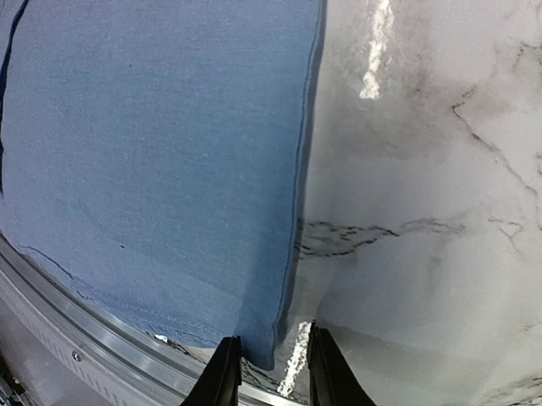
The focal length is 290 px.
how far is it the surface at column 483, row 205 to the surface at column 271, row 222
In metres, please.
0.066

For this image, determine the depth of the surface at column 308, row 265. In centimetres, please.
9.1

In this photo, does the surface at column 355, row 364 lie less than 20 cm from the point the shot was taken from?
Yes

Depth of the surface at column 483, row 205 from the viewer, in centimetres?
6.8

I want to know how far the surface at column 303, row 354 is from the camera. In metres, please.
0.100

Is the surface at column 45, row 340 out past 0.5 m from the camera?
No

